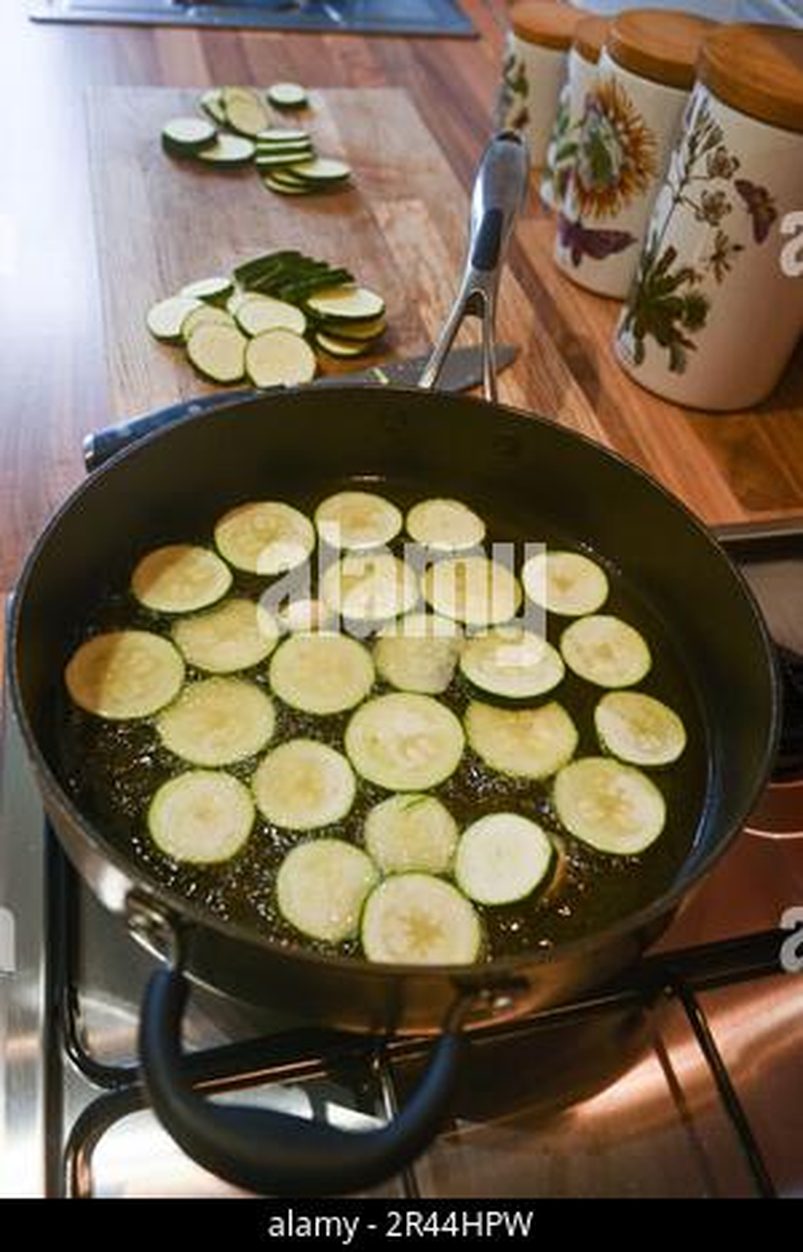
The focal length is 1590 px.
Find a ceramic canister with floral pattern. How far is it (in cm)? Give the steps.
Pixel: (627, 145)
Opposite edges: (587, 284), (662, 12)
Size in the image = √((662 − 587)² + (284 − 12)²) = 282 px
Physical size ≈ 15.7 cm
Distance = focal length × physical size / size in the image = 1590 × 15.7 / 282 = 88.5 cm
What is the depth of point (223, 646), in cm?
71.1
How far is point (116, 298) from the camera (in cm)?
90.1
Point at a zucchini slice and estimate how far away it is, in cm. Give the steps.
Pixel: (124, 675)
Opposite edges: (65, 680), (183, 670)
Size in the image = √((183 − 65)² + (680 − 670)²) = 118 px
Physical size ≈ 5.1 cm
Distance = focal length × physical size / size in the image = 1590 × 5.1 / 118 = 68.7 cm
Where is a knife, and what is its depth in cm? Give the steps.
Pixel: (373, 375)
Opposite edges: (84, 440), (517, 349)
Size in the image = √((517 − 84)² + (440 − 349)²) = 442 px
Physical size ≈ 23.6 cm
Distance = focal length × physical size / size in the image = 1590 × 23.6 / 442 = 84.9 cm
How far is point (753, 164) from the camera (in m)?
0.776
